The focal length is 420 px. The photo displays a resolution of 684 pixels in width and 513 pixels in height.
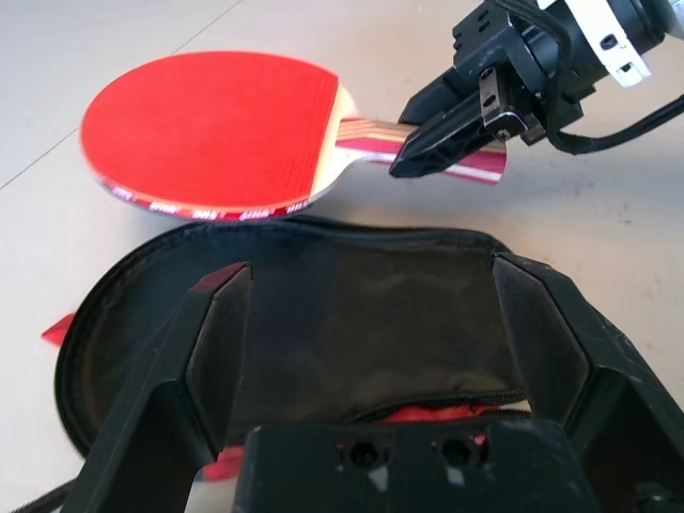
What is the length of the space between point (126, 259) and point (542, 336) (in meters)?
0.264

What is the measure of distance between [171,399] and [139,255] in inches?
9.10

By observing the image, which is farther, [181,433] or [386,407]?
[386,407]

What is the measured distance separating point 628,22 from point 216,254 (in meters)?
0.258

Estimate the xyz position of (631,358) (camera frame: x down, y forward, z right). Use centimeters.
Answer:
(1.8, 7.5, 5.2)

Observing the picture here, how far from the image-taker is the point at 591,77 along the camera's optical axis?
0.217 meters

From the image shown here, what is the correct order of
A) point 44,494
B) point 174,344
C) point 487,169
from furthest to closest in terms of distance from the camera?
point 487,169 → point 44,494 → point 174,344

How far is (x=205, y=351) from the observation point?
0.087 m

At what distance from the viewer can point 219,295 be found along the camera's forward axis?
0.331 feet

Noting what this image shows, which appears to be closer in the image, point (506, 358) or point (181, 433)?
point (181, 433)

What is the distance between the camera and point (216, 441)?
88mm

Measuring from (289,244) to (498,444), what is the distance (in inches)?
9.18

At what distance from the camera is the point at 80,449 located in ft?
0.650

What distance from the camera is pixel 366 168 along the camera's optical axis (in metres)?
0.337

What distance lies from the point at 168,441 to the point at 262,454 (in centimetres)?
2.7

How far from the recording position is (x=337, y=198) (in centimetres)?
31.8

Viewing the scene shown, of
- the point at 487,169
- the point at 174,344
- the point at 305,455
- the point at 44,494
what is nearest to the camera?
the point at 305,455

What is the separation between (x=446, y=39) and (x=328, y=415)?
17.28 inches

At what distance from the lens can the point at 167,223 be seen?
31.3cm

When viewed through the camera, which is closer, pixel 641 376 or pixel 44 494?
pixel 641 376

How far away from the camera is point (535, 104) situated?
0.743ft

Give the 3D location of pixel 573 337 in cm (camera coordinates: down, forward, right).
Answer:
(1.5, 8.0, 4.4)

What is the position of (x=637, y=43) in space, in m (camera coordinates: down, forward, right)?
(-0.103, 0.200, 0.141)
